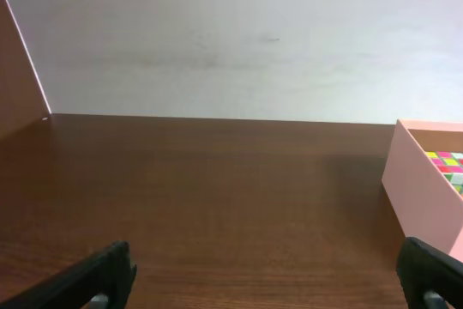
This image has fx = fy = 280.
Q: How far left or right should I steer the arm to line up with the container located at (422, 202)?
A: The horizontal offset in the image from the tool tip to the container located at (422, 202) is 16.3 cm to the right.
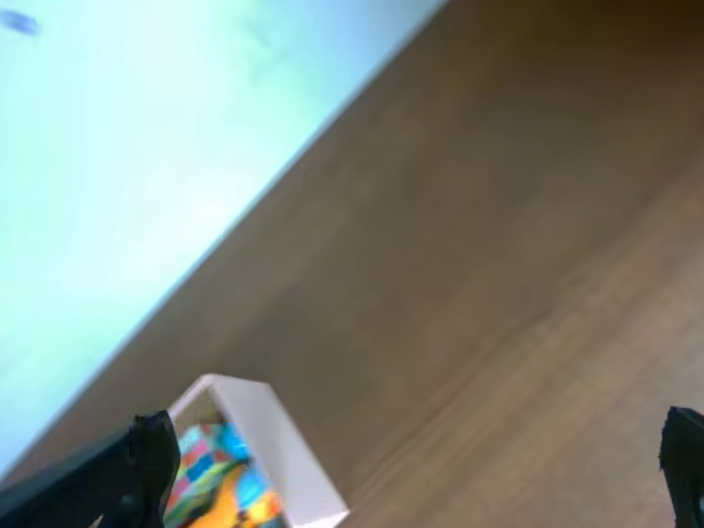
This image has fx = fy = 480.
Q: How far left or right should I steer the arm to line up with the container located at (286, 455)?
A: The horizontal offset in the image from the tool tip to the container located at (286, 455) is 12.7 cm to the left.
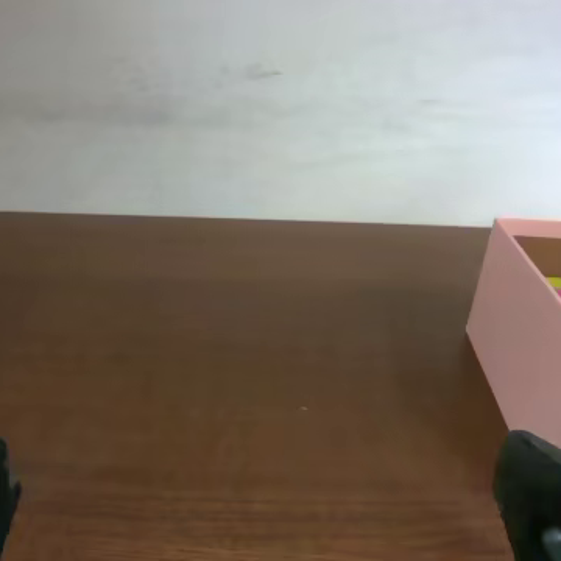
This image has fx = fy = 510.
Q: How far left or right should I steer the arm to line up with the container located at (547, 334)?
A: The horizontal offset in the image from the tool tip to the container located at (547, 334) is 16.4 cm to the right.
